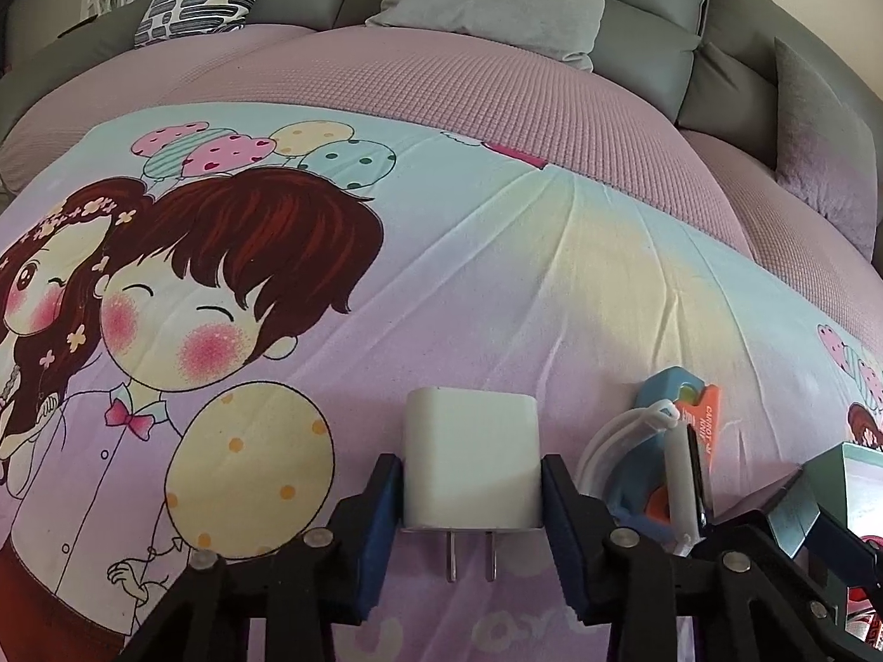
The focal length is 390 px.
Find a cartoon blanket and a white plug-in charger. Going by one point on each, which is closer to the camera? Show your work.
Cartoon blanket: pixel (205, 317), depth: about 13.1 cm
White plug-in charger: pixel (469, 443), depth: about 11.0 cm
Depths: 11.0 < 13.1
Closer to the camera: white plug-in charger
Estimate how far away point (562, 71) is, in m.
0.46
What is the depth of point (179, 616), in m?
0.05
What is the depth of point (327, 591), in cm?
6.6
